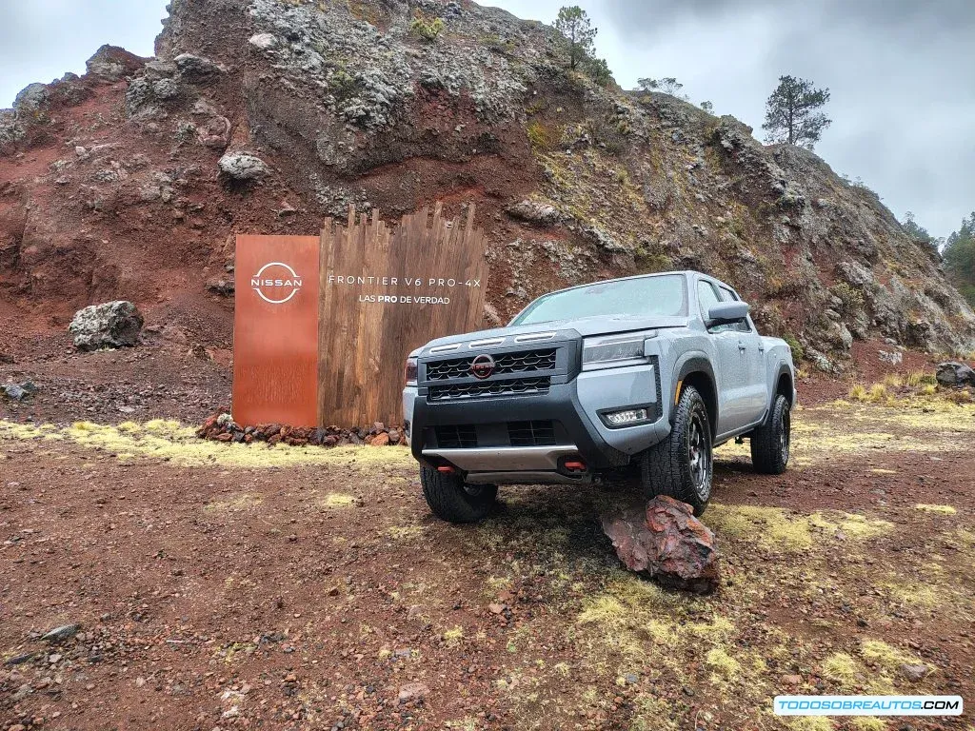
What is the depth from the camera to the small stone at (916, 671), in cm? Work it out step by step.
Edge pixels: (899, 669), (929, 670)
Actual span parallel to the image plane ≈ 12.3 cm
Span in the image = sqrt((929 - 899)^2 + (670 - 669)^2) = 30 px
Focal length ≈ 580 px
Depth = focal length * actual span / span in the image = 580 * 12.3 / 30 = 237.8 cm
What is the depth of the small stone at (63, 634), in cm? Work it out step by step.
Edge pixels: (41, 639), (80, 626)
Actual span parallel to the image plane ≈ 19.0 cm
Span in the image = sqrt((80 - 41)^2 + (639 - 626)^2) = 41 px
Depth = focal length * actual span / span in the image = 580 * 19.0 / 41 = 268.8 cm
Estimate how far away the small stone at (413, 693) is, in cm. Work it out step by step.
Edge pixels: (397, 695), (429, 689)
Actual span parallel to the image plane ≈ 13.1 cm
Span in the image = sqrt((429 - 397)^2 + (695 - 689)^2) = 33 px
Depth = focal length * actual span / span in the image = 580 * 13.1 / 33 = 230.2 cm
